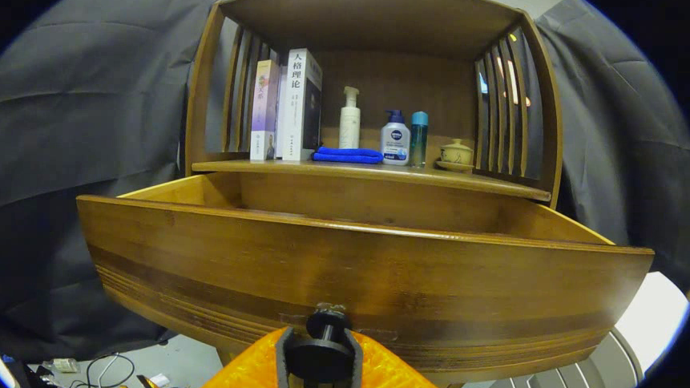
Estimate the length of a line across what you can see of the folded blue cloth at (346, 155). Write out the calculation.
True span ≈ 13.3 cm
Edges: (313, 154), (383, 157)
Span in pixels = sqrt((383 - 313)^2 + (157 - 154)^2) = 70 px
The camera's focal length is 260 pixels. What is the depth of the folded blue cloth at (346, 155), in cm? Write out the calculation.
Distance = focal length * true span / span in pixels = 260 * 13.3 / 70 = 49.4 cm
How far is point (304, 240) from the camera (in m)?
0.140
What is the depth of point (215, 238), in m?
0.152
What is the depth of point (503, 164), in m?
0.411
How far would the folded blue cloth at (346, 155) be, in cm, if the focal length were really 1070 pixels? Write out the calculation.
Distance = focal length * true span / span in pixels = 1070 * 13.3 / 70 = 203.3 cm
